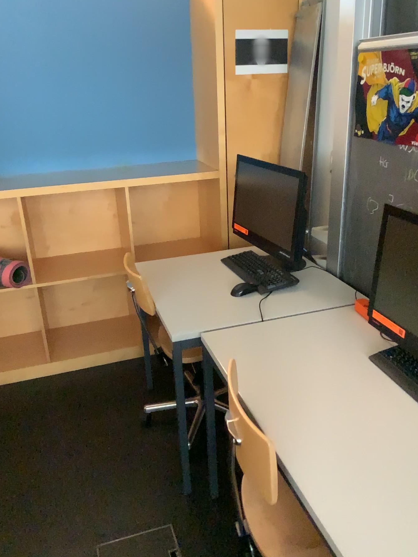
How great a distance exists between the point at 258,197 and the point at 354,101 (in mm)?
587

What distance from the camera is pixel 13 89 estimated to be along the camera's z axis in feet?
8.86

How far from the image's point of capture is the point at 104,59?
278 cm

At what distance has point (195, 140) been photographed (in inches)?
118

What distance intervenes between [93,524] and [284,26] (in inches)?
97.6

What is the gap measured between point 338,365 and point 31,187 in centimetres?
185

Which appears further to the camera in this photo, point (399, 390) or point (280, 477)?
point (399, 390)

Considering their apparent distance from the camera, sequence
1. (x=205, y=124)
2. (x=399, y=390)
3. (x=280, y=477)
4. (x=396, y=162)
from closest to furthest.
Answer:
(x=280, y=477), (x=399, y=390), (x=396, y=162), (x=205, y=124)

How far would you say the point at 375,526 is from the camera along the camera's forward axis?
98cm

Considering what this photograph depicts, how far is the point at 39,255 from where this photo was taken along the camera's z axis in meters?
3.04

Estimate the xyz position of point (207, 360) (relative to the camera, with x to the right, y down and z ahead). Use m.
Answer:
(-0.01, 0.29, 1.77)

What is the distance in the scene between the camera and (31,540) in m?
1.84

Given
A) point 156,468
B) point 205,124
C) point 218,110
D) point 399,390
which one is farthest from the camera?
point 205,124

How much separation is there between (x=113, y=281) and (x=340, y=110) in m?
1.79

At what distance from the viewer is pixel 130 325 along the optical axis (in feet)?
10.6

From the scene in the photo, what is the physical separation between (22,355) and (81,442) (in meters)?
0.88

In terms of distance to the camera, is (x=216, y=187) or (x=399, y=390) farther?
(x=216, y=187)

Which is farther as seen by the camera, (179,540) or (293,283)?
(293,283)

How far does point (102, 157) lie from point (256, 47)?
3.55 feet

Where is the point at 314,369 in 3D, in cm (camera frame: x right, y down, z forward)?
(32, 27, 149)

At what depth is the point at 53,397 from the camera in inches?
105

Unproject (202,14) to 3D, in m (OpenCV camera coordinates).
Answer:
(-0.03, -1.35, 2.54)

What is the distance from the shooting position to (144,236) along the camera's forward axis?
10.5 ft
